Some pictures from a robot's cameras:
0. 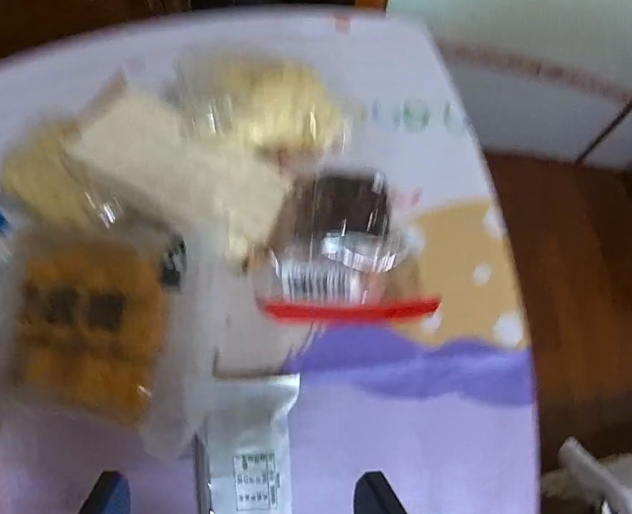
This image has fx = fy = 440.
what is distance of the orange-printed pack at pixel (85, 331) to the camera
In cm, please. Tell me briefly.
15.4 cm, roughly.
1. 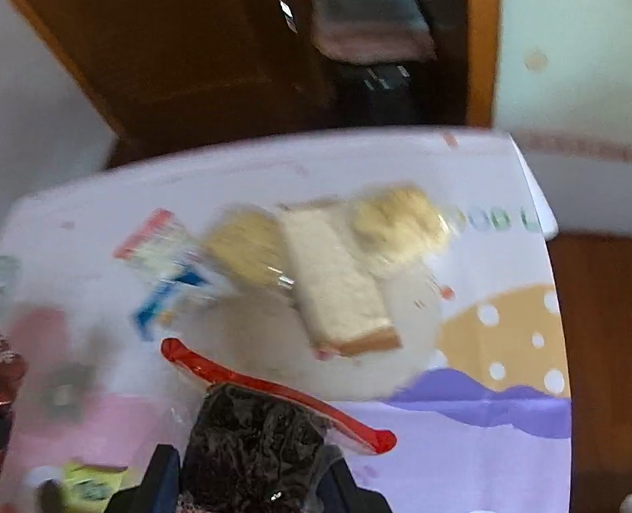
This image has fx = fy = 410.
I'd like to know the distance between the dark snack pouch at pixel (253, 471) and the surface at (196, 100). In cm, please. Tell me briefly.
Somewhere around 153.6 cm.
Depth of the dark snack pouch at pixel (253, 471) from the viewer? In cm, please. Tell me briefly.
Approximately 9.8 cm.
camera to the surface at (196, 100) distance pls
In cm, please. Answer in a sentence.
It's roughly 142.3 cm from the lens.
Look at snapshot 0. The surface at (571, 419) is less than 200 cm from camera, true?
Yes
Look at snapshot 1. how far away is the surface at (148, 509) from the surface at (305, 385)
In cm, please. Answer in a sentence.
I'd say 21.5 cm.
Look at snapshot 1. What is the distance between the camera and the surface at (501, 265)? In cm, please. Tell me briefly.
Close to 30.7 cm.
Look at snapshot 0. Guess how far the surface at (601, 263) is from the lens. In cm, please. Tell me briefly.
Roughly 106.7 cm.
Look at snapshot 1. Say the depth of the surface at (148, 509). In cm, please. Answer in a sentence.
I'd say 7.2 cm.
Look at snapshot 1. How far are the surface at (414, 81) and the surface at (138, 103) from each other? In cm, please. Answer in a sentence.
It's about 105.3 cm.
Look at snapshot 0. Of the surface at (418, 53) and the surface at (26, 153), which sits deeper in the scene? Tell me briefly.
The surface at (418, 53), I'd say.
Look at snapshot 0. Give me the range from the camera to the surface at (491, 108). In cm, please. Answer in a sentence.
Its depth is about 94.8 cm.
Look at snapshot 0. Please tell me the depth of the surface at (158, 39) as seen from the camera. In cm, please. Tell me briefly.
Depth: 28.3 cm.
